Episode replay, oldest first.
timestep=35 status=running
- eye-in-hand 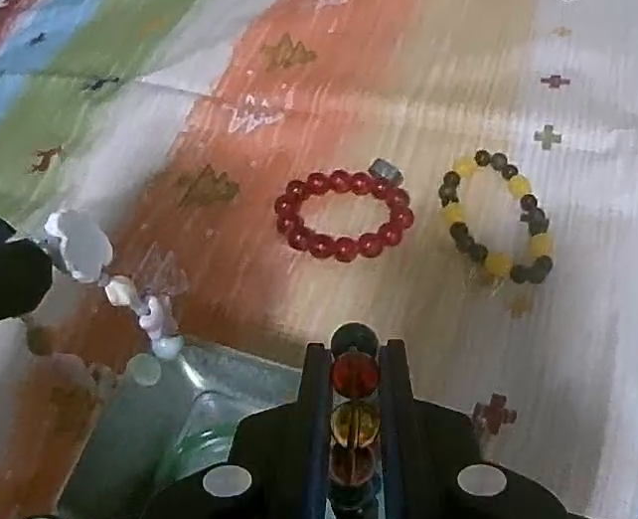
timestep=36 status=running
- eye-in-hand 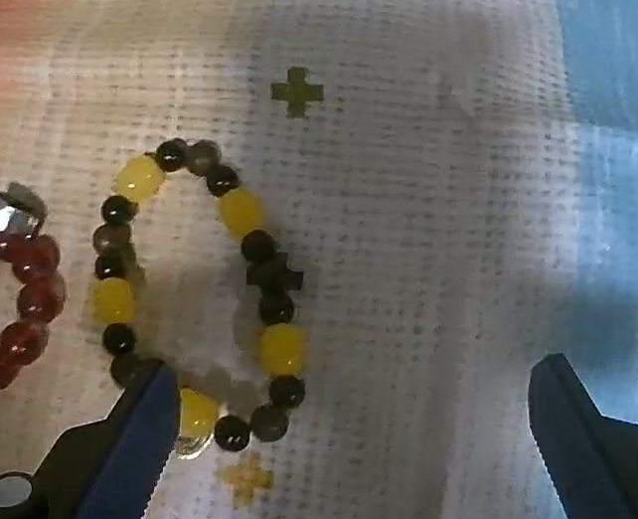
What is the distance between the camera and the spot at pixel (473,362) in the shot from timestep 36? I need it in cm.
15.7
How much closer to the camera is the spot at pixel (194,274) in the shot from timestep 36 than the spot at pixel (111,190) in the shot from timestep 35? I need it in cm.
20.1
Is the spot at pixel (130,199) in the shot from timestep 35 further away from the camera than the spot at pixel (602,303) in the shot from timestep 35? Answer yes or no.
yes
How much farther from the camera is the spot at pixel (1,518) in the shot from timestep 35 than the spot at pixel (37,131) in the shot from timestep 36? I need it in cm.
6.6
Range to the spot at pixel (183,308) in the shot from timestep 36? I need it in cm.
17.0
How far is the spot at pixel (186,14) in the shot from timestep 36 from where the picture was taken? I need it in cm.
19.6
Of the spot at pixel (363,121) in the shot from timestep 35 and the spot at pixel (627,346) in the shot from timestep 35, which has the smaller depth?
spot at pixel (627,346) in the shot from timestep 35
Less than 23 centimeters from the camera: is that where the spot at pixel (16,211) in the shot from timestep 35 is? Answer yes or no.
no
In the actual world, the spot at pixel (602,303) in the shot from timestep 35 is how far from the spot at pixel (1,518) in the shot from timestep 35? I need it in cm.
32.0
